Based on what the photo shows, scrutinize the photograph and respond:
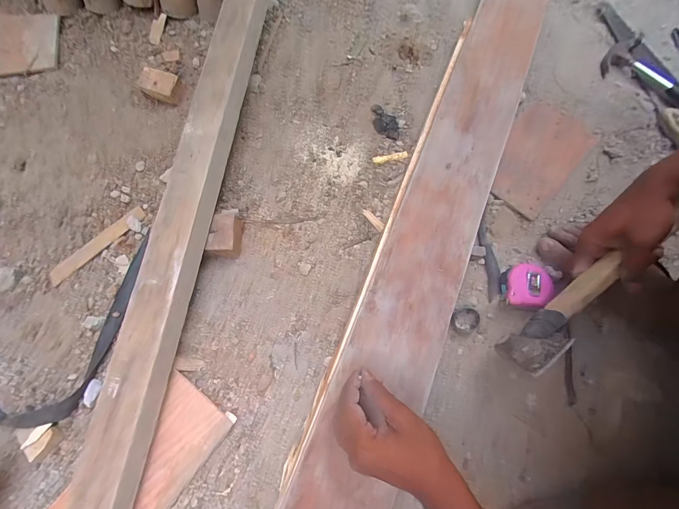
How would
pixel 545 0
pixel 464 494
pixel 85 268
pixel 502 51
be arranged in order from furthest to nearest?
pixel 545 0, pixel 502 51, pixel 85 268, pixel 464 494

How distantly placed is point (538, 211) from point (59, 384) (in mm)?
746

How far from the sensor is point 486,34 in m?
0.58

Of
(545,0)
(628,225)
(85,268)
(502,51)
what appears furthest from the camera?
(545,0)

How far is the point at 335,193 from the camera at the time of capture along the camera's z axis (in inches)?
22.00

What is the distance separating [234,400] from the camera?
46.2 cm

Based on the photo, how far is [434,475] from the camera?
0.32m

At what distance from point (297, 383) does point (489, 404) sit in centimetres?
26.3

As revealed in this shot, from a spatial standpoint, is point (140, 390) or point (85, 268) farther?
point (85, 268)

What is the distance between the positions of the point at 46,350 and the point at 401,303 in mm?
499

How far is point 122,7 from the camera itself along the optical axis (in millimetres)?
653

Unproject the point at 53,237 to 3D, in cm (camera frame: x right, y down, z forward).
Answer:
(-44.6, -2.6, 53.3)

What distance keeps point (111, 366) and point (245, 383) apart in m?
0.16

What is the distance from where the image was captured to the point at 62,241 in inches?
20.93

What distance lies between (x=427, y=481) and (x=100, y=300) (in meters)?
0.49

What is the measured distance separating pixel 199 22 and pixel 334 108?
32.9cm

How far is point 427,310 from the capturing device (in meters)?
0.46

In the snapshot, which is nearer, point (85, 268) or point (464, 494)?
point (464, 494)

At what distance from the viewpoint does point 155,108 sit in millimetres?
602

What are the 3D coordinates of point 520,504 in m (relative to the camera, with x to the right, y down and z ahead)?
(0.223, 0.307, 0.419)

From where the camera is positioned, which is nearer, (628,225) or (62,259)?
(628,225)

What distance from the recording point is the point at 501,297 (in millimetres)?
496

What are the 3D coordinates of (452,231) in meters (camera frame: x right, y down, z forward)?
(0.165, -0.033, 0.497)
